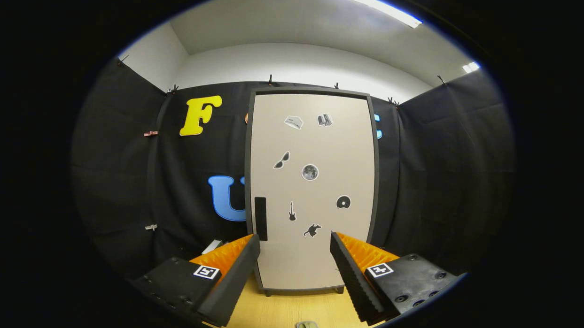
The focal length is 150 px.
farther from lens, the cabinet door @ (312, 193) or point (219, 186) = point (219, 186)
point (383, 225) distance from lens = 933mm
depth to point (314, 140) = 375mm
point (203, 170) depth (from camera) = 770mm
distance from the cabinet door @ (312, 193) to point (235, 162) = 562mm
